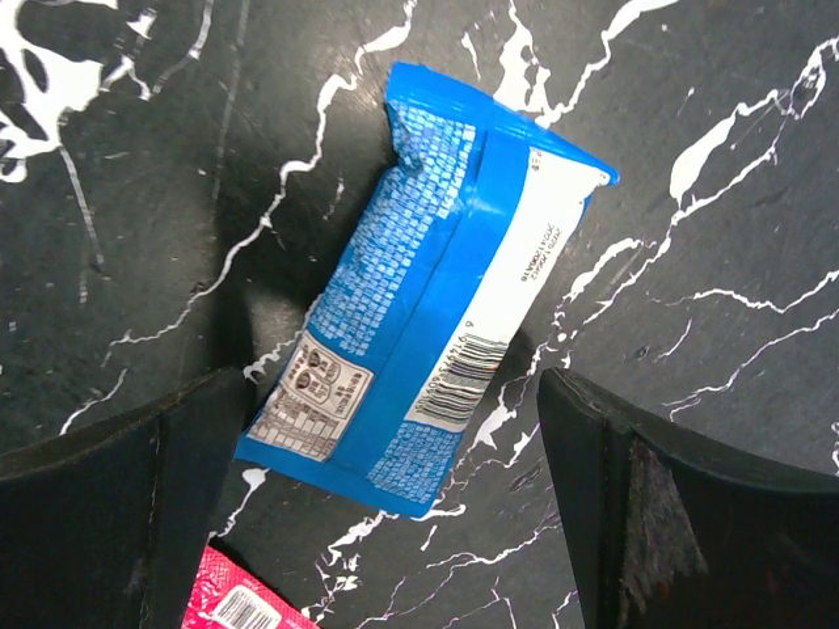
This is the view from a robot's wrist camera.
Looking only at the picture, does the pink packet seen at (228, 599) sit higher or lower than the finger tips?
lower
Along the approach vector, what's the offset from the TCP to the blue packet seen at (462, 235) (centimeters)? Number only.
1.2
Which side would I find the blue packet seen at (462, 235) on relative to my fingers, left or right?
right
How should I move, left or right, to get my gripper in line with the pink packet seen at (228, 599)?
left
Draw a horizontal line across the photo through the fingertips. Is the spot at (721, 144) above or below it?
above
